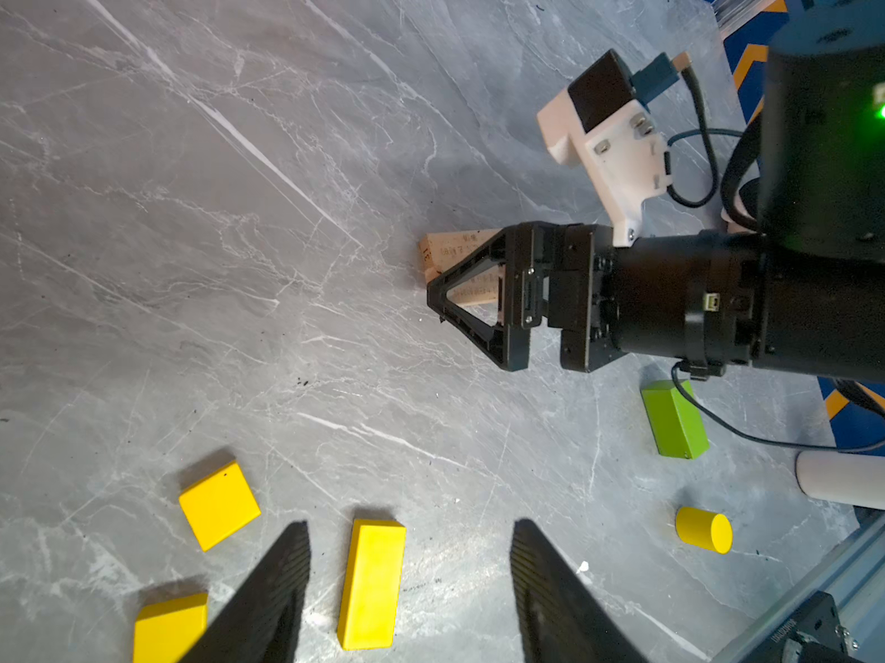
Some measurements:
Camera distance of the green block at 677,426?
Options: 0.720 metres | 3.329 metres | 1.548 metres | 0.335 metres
0.335 metres
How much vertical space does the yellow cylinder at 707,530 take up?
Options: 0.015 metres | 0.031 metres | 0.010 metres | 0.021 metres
0.031 metres
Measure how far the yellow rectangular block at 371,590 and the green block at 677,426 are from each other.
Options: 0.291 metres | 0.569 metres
0.291 metres
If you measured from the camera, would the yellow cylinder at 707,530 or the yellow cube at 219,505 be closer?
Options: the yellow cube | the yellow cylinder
the yellow cube
